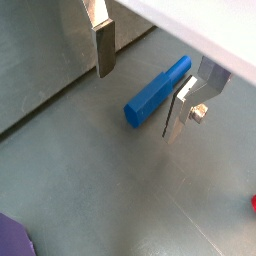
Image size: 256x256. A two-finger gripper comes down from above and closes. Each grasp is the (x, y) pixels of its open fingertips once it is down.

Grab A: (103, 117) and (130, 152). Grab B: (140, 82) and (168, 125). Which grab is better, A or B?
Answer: B

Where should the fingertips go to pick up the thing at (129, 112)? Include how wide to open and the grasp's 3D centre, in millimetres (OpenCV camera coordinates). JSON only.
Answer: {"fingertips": [[137, 91], [164, 121]], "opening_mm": 42, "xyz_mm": [28, -19, 171]}

